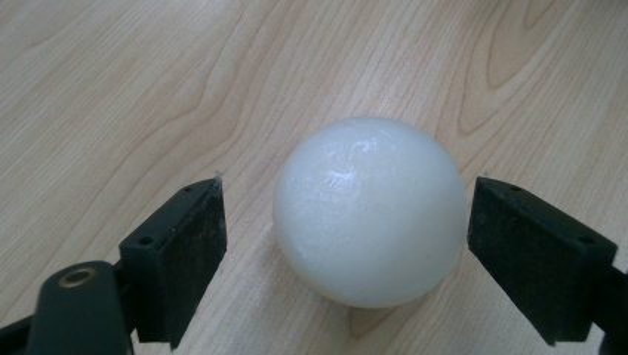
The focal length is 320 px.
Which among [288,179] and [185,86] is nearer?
[288,179]

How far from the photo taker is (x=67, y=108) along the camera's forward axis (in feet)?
0.545

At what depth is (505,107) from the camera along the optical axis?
0.472 feet

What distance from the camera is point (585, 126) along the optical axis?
0.452ft

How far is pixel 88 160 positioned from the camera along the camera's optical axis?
0.156m

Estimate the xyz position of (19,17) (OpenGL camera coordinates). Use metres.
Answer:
(-0.172, 0.094, -0.188)

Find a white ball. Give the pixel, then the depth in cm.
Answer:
[371, 212], 10.0 cm

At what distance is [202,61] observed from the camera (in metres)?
0.167

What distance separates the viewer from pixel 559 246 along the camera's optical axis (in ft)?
0.215

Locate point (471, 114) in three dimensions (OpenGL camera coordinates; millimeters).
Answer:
(71, 29, -145)

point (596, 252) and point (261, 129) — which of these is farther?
point (261, 129)

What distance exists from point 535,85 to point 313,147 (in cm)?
11.2

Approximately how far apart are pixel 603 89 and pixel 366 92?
0.104 metres

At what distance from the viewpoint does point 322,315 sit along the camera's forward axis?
126 mm

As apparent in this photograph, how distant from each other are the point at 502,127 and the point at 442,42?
0.052 meters

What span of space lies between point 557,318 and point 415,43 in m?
0.133

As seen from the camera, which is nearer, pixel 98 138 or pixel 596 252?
pixel 596 252

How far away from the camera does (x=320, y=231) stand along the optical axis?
10.0 centimetres
